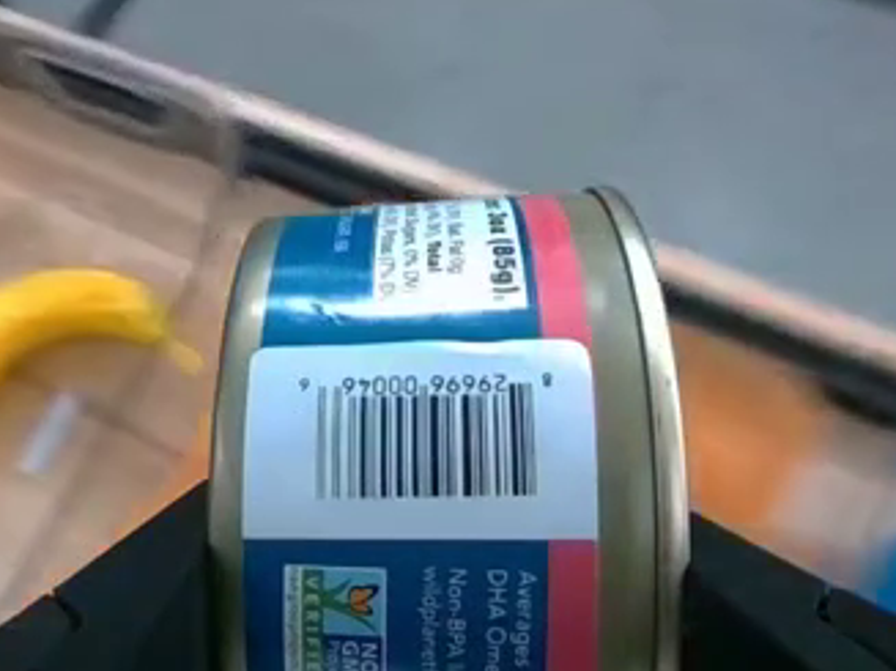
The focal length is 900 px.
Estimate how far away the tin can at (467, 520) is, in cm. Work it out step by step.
Real span ≈ 4.4 cm
Opposite edges: (212, 514), (686, 526)
Span in the image = √((686 − 212)² + (526 − 514)²) = 474 px
Distance from the camera = focal length × real span ÷ span in the image = 900 × 4.4 ÷ 474 = 8.4 cm
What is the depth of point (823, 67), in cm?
123.9
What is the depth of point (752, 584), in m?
0.075
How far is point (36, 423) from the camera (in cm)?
40.7
